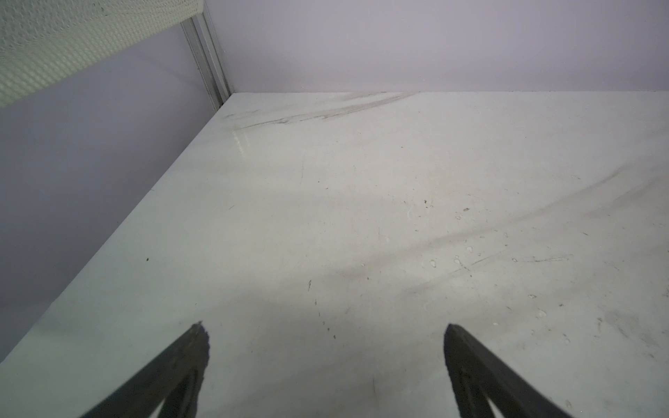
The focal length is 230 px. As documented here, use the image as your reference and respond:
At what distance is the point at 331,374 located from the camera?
0.142 m

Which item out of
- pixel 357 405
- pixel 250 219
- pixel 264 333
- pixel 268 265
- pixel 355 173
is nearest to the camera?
pixel 357 405

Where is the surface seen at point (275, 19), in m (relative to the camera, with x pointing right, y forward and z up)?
(-0.081, 0.361, 0.268)

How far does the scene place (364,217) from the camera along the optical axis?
216 millimetres

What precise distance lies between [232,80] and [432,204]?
0.411m

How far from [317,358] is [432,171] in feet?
0.651

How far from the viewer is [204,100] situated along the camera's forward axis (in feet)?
1.297

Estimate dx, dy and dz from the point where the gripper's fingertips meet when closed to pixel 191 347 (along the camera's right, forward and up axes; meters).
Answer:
(-0.048, -0.010, 0.004)

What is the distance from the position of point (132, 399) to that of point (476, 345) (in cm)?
10.3

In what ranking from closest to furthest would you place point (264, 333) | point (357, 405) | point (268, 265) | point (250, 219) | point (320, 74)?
point (357, 405) → point (264, 333) → point (268, 265) → point (250, 219) → point (320, 74)

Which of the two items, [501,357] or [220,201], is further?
[220,201]

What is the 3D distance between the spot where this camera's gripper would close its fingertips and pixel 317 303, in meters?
0.078

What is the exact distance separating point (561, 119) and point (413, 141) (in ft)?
0.612

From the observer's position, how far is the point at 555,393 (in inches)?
5.07

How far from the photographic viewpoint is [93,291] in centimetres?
19.1

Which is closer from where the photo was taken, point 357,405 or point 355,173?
point 357,405

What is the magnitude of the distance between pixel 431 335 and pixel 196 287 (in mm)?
174

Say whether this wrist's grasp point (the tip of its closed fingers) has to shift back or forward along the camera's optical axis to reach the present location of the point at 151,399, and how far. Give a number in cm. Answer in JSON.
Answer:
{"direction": "back", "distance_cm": 2.8}

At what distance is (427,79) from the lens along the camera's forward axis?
383 millimetres

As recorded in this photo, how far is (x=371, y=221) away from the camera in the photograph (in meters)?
0.213

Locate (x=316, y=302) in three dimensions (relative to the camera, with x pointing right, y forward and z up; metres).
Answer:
(-0.009, 0.170, -0.065)

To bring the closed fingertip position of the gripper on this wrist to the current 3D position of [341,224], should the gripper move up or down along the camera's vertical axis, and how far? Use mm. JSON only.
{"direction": "up", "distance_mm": 35}

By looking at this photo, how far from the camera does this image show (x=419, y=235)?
0.656ft

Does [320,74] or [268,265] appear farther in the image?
[320,74]

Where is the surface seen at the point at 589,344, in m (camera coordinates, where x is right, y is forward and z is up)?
(0.157, 0.142, -0.078)

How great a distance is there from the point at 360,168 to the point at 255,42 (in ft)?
0.962

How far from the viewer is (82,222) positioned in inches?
9.06
